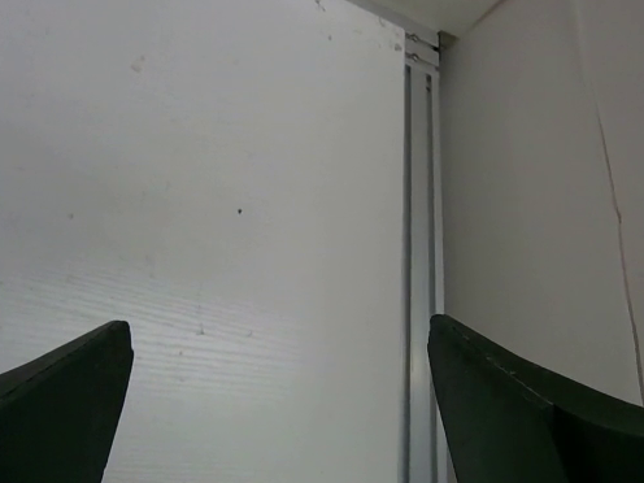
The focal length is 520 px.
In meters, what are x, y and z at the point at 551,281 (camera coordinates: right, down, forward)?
(0.193, 0.034, 0.440)

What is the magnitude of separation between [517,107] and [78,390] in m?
0.519

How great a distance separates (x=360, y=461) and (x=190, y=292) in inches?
7.41

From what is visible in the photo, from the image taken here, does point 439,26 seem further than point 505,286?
Yes

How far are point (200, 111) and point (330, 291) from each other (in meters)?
0.189

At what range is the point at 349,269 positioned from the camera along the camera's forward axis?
0.456 m

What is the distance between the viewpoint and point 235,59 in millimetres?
470

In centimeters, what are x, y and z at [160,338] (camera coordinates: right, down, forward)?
(-11.5, 6.9, 35.7)

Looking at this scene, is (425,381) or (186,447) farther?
(425,381)

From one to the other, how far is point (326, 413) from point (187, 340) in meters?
0.124

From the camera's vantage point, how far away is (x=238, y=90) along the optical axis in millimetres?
461

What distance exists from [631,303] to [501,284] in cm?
12.3

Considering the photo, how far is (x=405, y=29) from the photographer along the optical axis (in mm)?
614

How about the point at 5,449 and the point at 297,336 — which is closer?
the point at 5,449

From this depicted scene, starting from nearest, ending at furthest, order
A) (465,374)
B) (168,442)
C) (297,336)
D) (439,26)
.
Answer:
1. (465,374)
2. (168,442)
3. (297,336)
4. (439,26)

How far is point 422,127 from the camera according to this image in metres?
0.584

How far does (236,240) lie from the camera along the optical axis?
412 mm

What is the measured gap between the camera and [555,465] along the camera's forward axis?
0.250 ft

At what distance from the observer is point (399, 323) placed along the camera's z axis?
46.4 cm

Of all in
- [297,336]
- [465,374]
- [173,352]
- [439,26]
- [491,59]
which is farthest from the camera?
[439,26]

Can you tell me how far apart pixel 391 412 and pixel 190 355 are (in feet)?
0.581

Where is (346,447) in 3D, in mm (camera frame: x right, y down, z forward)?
(19, 162, 398)

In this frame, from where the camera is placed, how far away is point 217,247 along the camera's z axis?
1.317 feet
